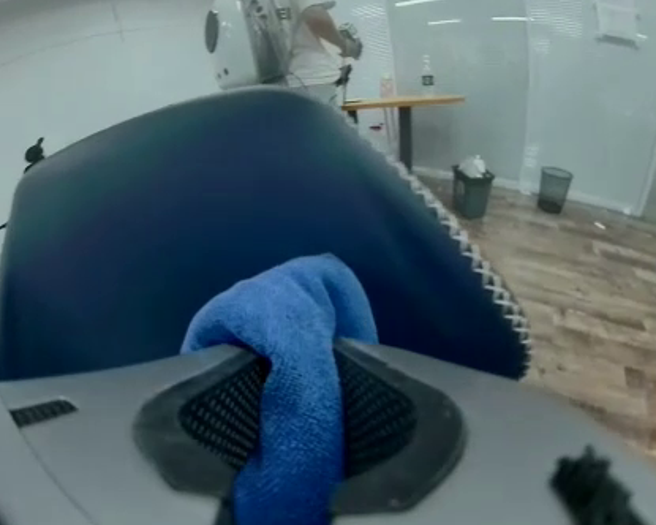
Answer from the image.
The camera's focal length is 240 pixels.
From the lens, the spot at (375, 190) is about 12 cm away.
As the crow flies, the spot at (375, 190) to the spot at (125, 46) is 359 cm.
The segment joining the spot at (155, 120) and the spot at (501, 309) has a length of 21 cm.
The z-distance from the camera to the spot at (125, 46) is 146 cm.
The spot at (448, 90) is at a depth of 150 cm.
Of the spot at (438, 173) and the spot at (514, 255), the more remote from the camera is the spot at (438, 173).
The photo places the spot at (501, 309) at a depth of 11 cm.
